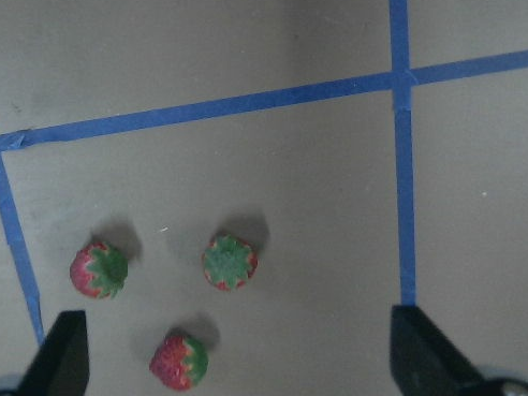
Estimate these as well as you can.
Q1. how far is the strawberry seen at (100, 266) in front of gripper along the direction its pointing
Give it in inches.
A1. around 4.6in

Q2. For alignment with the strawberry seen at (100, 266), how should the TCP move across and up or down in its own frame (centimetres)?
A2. left 6.8cm and down 2.5cm

